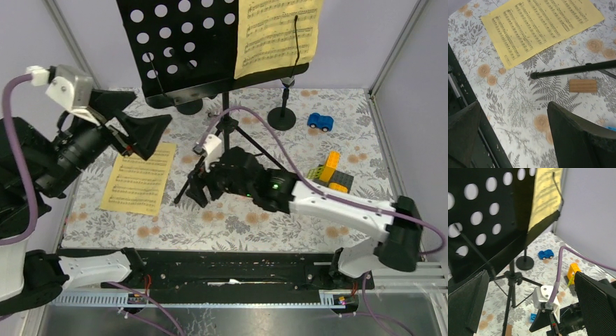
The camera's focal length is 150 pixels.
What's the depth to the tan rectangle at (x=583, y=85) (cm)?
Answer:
36.9 centimeters
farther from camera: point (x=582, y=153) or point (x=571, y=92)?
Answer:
point (x=571, y=92)
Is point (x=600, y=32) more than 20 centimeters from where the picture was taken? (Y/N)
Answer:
Y
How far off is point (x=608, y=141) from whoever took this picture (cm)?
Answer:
5.5 centimeters
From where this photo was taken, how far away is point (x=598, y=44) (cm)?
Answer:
40.7 centimeters
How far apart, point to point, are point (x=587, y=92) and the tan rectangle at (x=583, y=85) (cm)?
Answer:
2.0 centimeters
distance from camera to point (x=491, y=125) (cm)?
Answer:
38.4 centimeters
